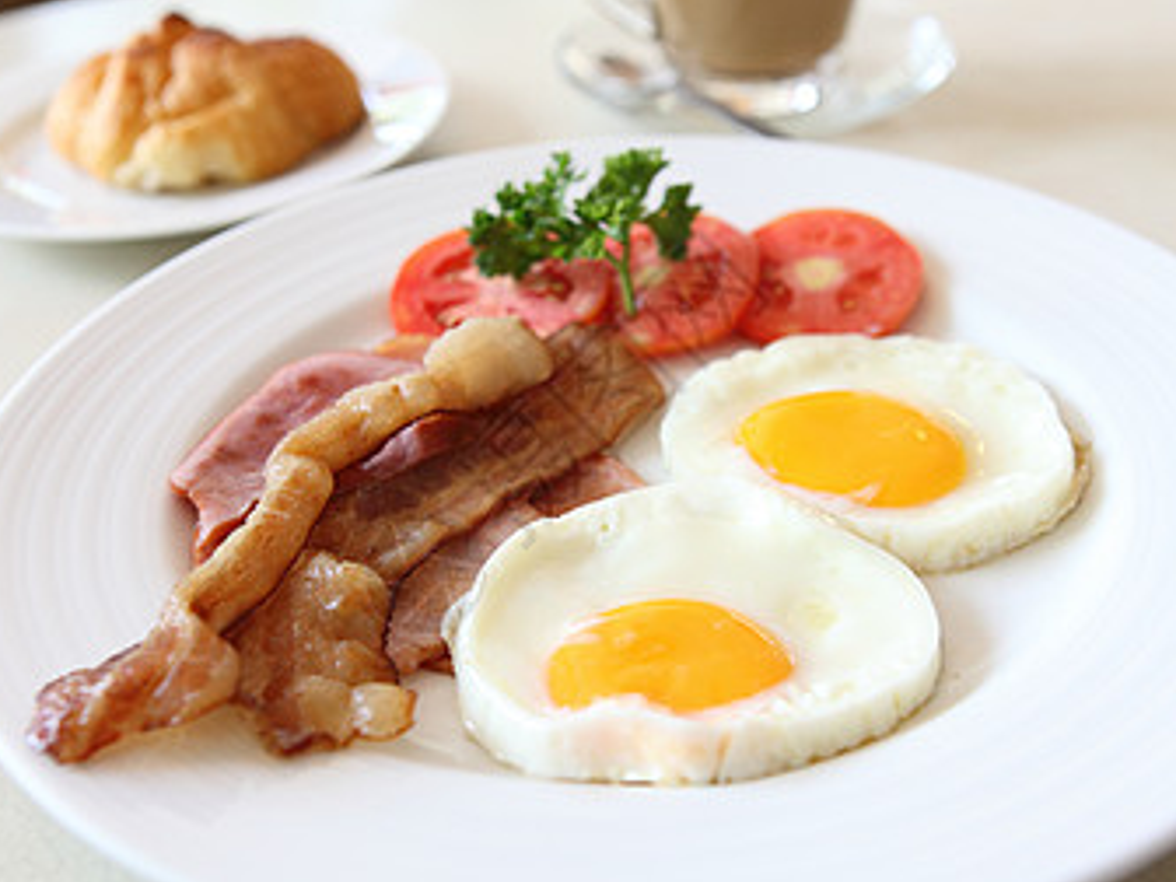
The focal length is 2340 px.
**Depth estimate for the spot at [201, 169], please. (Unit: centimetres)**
About 66.9 centimetres from the camera.

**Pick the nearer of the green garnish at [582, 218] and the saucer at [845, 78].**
Going with the green garnish.

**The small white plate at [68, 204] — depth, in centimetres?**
Approximately 67.0 centimetres.

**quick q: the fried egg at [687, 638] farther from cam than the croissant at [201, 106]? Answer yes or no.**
No

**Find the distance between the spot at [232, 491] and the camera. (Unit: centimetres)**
Roughly 53.9 centimetres from the viewpoint.

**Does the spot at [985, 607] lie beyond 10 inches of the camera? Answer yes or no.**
Yes

